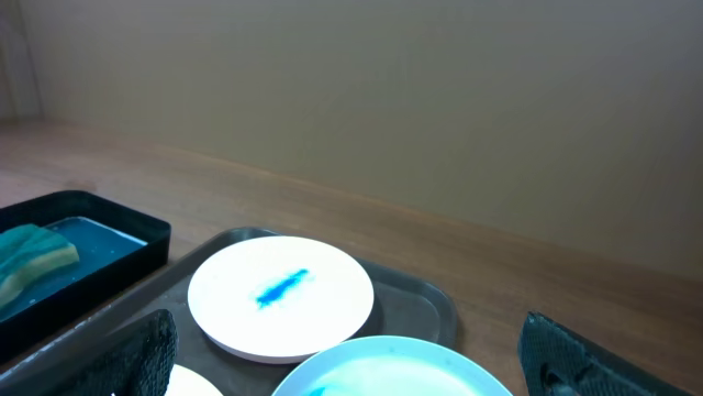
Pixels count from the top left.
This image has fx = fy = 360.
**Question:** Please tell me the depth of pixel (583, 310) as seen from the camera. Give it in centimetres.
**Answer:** About 42.7 centimetres.

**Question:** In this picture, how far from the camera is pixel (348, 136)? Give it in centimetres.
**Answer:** About 63.7 centimetres.

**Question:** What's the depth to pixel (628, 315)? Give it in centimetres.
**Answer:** About 43.2 centimetres.

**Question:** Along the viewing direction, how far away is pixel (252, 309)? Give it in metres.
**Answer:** About 0.352 metres.

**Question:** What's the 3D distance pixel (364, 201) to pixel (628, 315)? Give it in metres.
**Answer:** About 0.399 metres.

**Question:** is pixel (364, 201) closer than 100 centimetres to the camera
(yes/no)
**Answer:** Yes.

